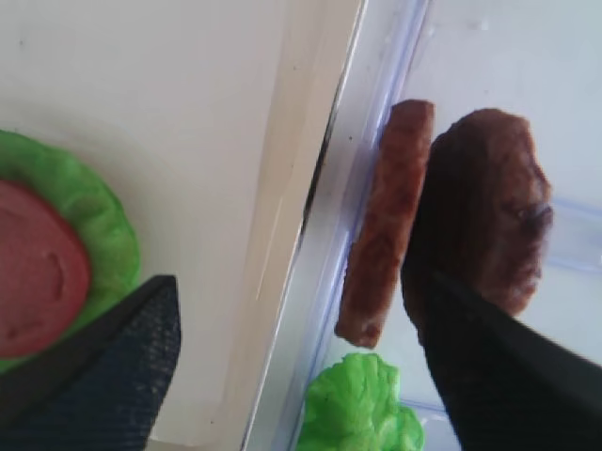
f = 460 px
sideways and up-down gripper shift to the meat patty seen at 377,253 (cm): right: 2.2 and up: 0.9
the meat patty seen at 377,253 camera range (cm): 13.1
